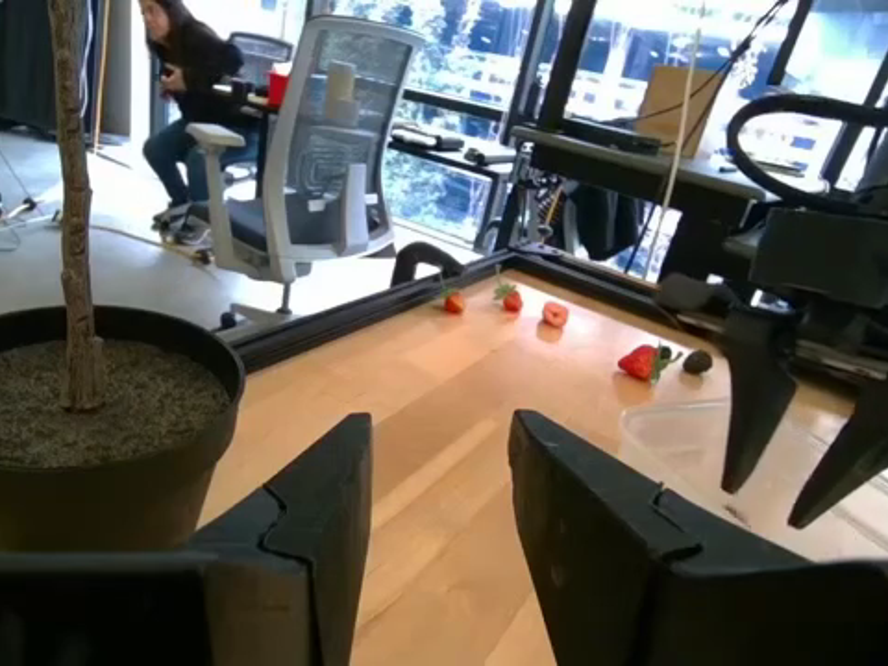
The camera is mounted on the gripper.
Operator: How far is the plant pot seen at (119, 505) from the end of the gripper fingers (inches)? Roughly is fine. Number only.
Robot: 6
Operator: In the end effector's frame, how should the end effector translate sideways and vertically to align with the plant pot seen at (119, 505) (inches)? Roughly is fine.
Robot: left: 4 / down: 3
